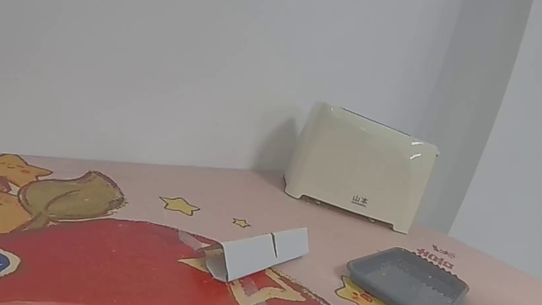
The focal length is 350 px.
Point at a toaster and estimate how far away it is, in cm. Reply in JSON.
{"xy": [357, 165], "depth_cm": 57.1}
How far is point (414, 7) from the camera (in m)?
0.99
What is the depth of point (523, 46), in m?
1.26
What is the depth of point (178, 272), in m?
0.23
